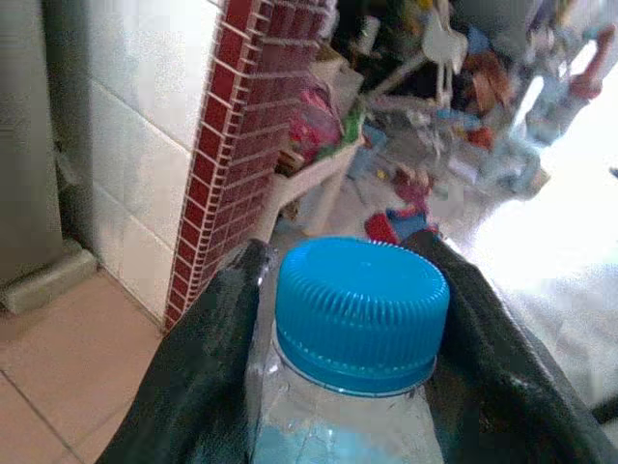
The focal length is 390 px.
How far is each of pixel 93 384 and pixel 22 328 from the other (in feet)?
0.690

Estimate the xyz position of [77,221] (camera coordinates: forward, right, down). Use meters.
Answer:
(0.983, -0.581, -0.019)

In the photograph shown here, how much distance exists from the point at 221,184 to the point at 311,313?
0.601 m

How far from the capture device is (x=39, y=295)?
87.8 cm

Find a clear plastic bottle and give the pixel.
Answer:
(338,426)

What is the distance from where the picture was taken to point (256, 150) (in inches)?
25.74

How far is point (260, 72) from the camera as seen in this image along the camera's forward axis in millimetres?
538

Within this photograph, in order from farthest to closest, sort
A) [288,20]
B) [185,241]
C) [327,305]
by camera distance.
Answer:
1. [185,241]
2. [288,20]
3. [327,305]

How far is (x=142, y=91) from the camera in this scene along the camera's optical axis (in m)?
0.679

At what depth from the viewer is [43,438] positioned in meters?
0.746

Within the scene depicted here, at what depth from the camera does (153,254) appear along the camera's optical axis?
86.0cm

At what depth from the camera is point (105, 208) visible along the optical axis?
0.889 metres

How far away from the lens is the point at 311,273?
0.067 metres

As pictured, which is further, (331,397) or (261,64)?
(261,64)

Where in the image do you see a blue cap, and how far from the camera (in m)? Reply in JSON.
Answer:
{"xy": [358, 312], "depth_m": 0.059}

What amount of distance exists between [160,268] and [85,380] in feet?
0.907

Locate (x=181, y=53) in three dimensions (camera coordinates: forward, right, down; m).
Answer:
(0.597, -0.195, -0.268)

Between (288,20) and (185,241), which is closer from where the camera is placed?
(288,20)
